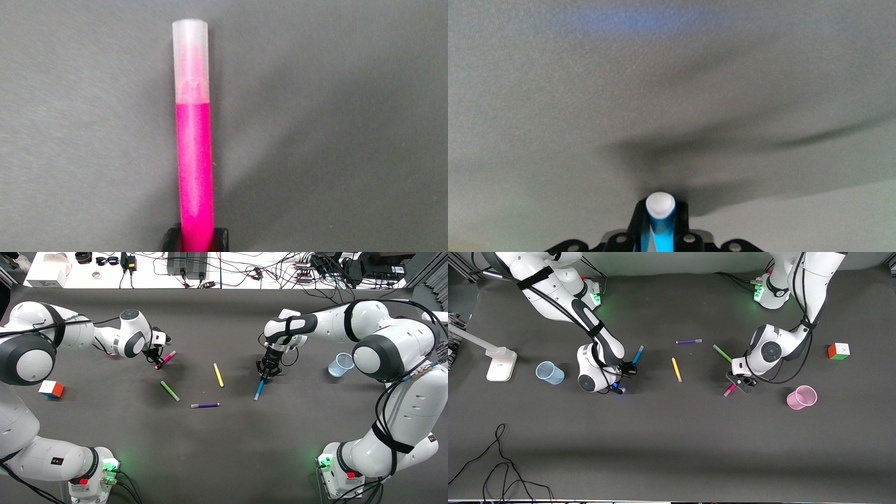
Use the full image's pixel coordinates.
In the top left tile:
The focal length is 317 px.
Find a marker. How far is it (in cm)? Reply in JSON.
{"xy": [196, 188], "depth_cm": 14.1}
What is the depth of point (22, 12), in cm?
14.2
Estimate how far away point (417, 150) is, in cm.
17.3
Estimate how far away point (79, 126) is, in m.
0.152
